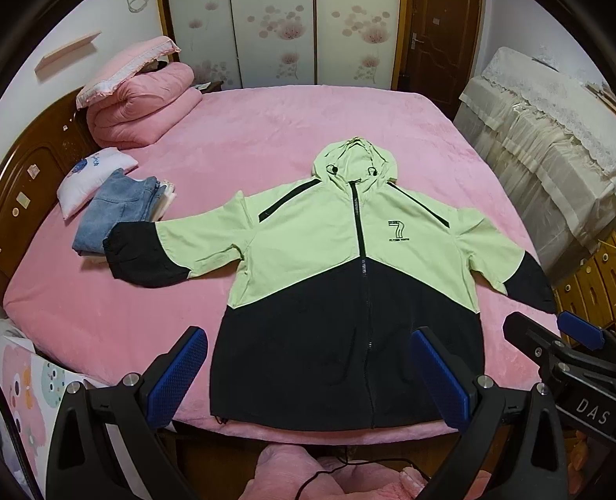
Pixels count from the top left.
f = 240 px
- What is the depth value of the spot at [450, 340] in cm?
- 38.6 cm
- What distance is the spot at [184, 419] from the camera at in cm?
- 33.8 cm
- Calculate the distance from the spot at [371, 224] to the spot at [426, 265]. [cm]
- 16.5 cm
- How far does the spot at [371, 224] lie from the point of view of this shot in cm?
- 57.2 cm
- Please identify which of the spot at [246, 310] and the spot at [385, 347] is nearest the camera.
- The spot at [385, 347]
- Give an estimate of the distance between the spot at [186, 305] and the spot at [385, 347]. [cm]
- 40.4 cm
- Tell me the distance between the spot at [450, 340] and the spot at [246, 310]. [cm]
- 40.5 cm
